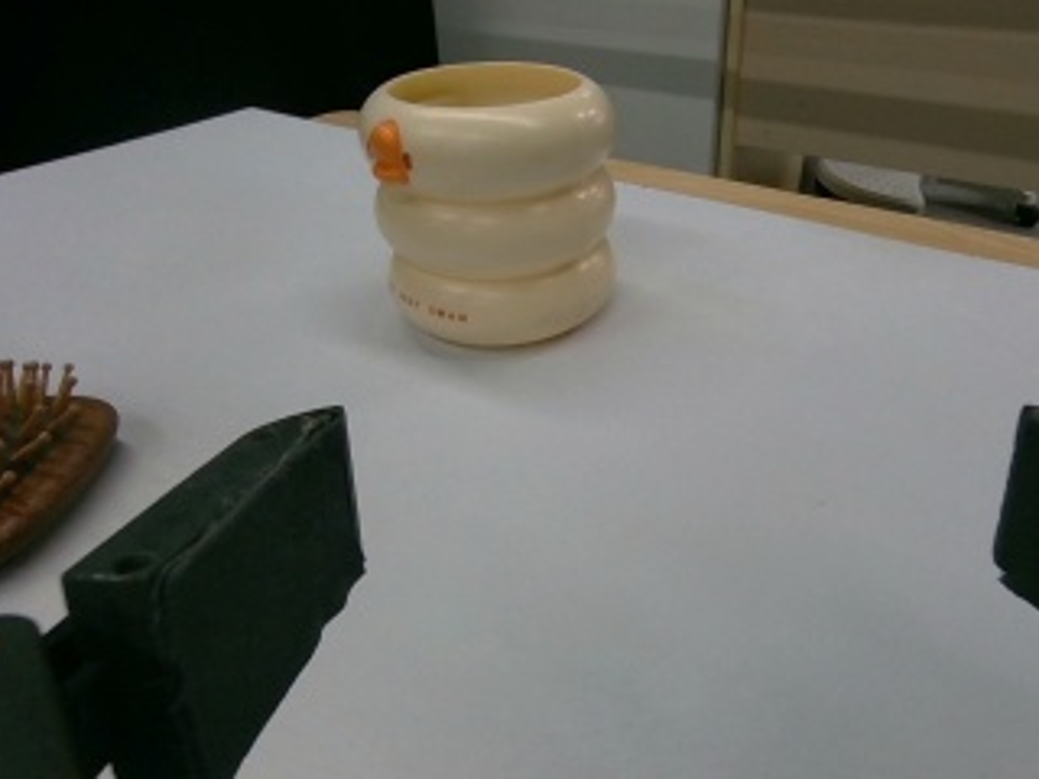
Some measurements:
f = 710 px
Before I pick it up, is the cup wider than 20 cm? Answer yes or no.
no
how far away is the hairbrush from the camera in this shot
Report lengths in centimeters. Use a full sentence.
In camera coordinates, the hairbrush has a depth of 21.4 cm.
